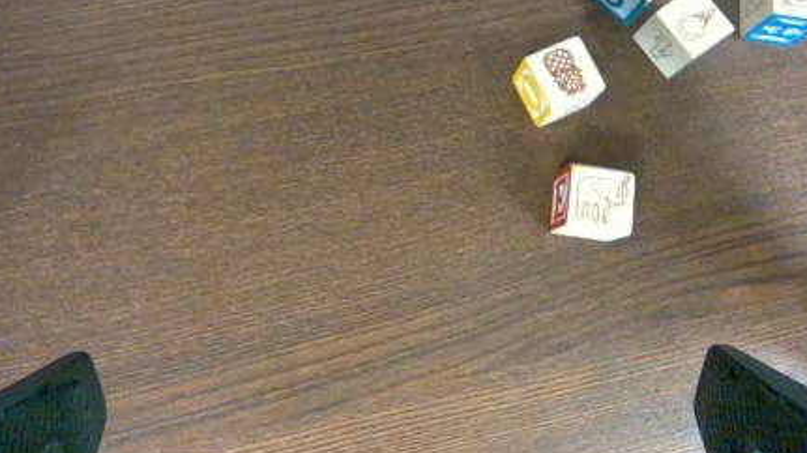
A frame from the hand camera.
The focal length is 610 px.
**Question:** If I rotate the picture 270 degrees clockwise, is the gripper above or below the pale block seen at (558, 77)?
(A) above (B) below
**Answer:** (B) below

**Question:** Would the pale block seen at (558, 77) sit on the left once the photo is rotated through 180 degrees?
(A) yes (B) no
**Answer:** (A) yes

